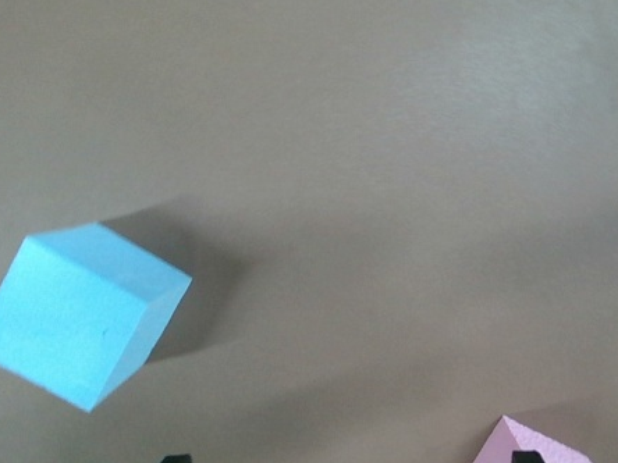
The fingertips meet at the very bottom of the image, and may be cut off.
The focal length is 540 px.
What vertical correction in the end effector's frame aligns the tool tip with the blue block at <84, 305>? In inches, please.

Up: 1.3 in

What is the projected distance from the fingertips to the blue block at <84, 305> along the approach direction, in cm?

About 7.8 cm

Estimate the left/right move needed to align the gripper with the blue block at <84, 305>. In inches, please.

Left: 4.8 in

